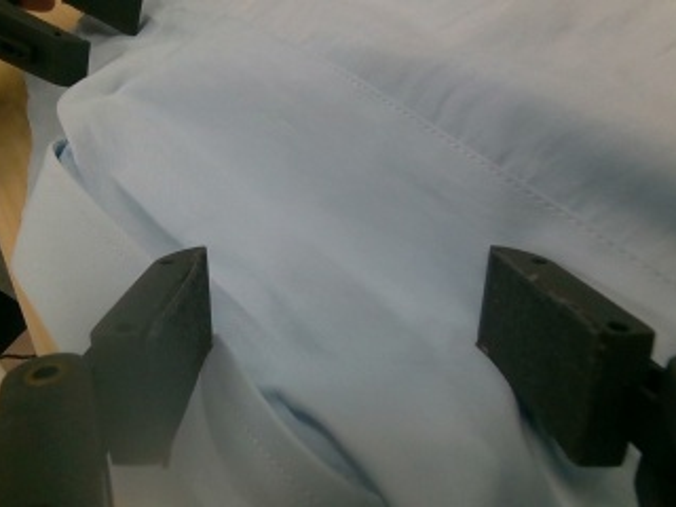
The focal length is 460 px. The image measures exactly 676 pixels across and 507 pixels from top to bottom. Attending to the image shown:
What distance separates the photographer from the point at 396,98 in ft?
0.542

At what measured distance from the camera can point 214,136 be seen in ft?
0.585

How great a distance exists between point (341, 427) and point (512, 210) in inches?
3.25

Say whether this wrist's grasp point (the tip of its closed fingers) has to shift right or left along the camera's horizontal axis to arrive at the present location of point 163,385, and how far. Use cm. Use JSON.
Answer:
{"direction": "left", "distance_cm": 2.9}

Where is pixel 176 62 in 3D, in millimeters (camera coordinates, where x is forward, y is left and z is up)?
(206, 75, 88)

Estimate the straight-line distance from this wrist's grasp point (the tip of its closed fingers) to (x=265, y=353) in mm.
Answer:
27

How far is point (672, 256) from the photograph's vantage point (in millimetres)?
125

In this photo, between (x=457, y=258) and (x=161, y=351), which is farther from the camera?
(x=457, y=258)

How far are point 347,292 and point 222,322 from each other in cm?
3.5

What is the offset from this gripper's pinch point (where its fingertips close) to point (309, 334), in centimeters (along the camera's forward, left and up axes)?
(0.2, 0.8, -1.4)

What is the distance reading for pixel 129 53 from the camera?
226 mm

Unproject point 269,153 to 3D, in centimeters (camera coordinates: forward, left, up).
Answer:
(16.9, 2.6, 3.7)

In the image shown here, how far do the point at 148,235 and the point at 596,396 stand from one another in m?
0.143

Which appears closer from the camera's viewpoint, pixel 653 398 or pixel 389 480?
pixel 653 398

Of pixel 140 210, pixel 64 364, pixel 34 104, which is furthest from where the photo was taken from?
pixel 34 104

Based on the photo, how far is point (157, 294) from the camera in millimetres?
79

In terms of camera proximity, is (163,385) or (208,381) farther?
(208,381)

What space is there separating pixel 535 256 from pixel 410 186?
2.45 inches

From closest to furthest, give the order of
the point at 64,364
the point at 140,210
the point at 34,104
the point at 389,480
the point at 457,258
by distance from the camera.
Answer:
1. the point at 64,364
2. the point at 389,480
3. the point at 457,258
4. the point at 140,210
5. the point at 34,104

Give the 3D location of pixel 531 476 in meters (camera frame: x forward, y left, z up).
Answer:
(0.088, -0.036, -0.042)

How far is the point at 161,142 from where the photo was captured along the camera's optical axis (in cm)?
18.0

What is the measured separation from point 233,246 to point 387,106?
74mm

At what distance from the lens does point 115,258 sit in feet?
0.510

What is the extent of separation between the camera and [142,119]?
0.189 metres

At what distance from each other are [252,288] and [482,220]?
0.069 metres

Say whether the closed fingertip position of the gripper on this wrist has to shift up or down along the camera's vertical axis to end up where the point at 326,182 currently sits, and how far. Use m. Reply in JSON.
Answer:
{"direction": "up", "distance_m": 0.031}

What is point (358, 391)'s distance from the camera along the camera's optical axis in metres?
0.100
